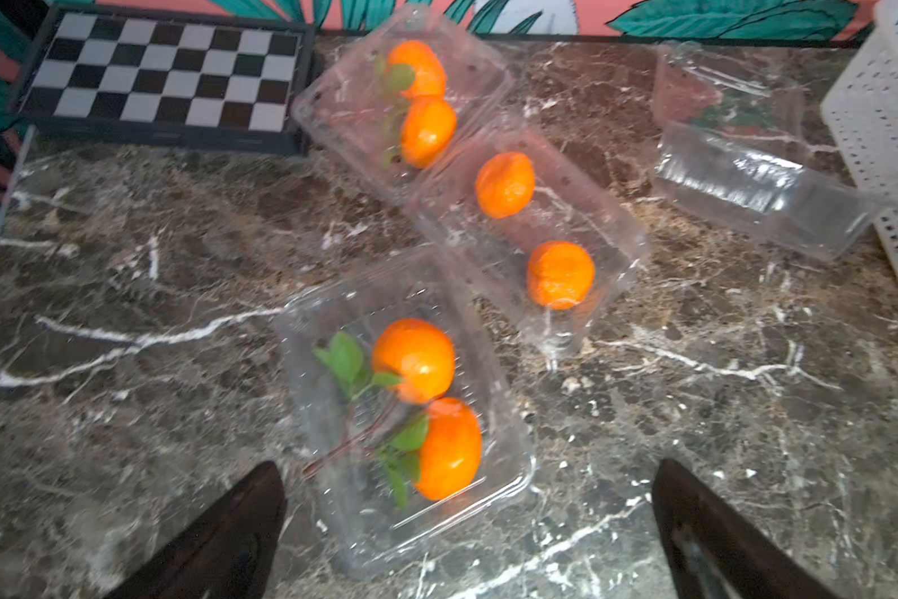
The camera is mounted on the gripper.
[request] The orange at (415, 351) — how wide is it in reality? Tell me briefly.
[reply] Something like 4.2 centimeters.
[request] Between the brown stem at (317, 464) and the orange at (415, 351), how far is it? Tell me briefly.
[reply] approx 12.0 centimeters
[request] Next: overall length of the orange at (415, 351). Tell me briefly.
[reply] My estimate is 6.1 centimeters.
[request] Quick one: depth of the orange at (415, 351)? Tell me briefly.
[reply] I'd say 26.9 centimeters.
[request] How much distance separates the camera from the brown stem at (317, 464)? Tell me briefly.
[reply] It's about 29.4 centimeters away.
